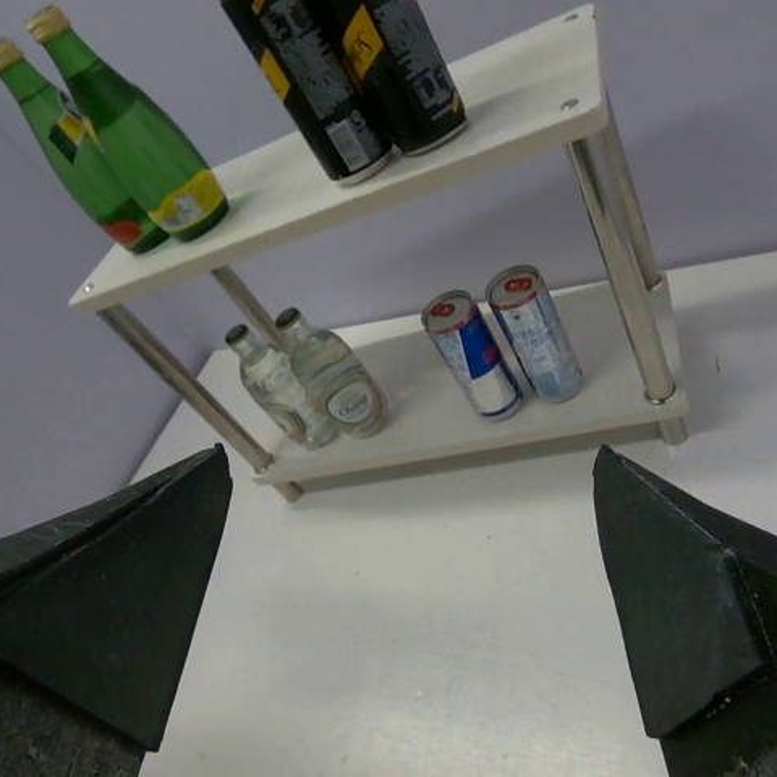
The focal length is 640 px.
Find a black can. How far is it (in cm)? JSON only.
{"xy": [293, 52], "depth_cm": 40.7}
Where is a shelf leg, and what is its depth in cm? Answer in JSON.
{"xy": [117, 316], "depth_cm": 60.5}
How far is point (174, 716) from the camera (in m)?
0.655
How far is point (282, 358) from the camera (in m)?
0.678
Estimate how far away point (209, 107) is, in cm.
78.8
